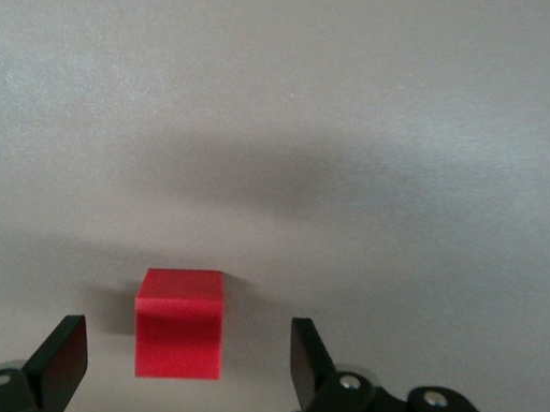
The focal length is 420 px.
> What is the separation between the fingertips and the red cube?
1.9 cm
